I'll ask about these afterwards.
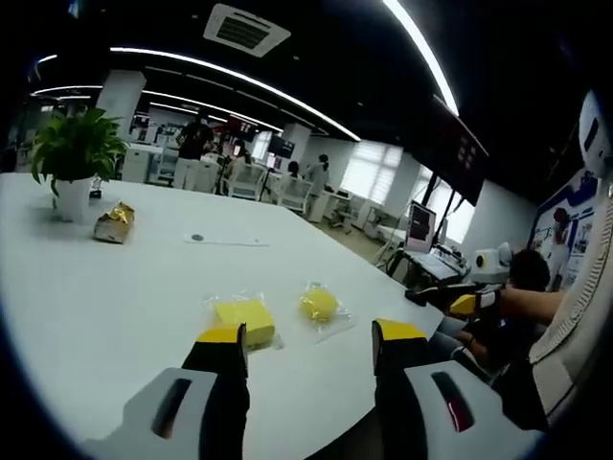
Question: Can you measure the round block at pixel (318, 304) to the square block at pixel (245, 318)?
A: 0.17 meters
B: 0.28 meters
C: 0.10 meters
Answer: A

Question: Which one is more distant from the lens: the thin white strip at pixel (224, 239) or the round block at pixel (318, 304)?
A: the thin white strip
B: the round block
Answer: A

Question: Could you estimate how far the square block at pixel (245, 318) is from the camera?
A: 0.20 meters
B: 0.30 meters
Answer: B

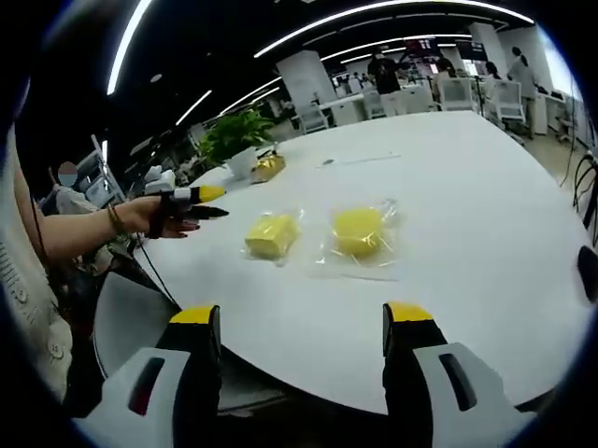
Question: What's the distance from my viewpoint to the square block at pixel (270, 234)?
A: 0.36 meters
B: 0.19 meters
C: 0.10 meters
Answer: A

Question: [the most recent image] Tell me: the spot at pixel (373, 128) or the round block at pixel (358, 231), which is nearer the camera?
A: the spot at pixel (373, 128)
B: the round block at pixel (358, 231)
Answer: B

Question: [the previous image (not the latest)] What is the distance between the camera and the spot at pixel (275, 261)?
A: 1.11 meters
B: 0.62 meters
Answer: B

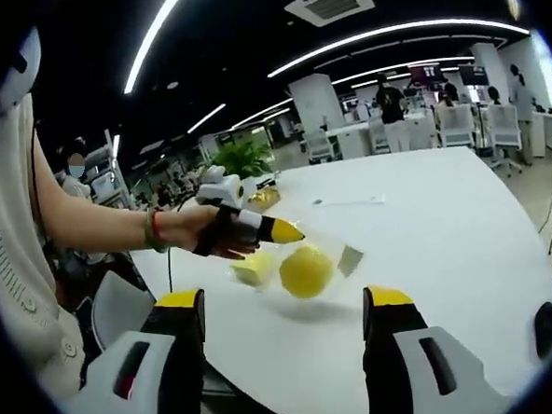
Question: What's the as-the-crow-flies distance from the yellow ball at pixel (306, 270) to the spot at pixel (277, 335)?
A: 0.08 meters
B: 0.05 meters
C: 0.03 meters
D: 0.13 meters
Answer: D

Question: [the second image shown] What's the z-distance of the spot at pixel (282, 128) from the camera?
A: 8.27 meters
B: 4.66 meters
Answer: B

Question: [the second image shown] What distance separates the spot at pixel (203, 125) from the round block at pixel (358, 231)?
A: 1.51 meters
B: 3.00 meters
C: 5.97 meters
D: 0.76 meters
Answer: C

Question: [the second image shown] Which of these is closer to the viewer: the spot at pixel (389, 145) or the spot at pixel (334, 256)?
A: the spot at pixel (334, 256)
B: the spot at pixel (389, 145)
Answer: A

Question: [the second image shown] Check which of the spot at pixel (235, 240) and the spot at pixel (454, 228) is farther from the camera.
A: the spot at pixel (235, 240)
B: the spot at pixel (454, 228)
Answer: A

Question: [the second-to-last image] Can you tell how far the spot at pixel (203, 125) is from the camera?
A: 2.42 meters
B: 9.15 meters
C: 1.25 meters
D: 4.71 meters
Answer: D

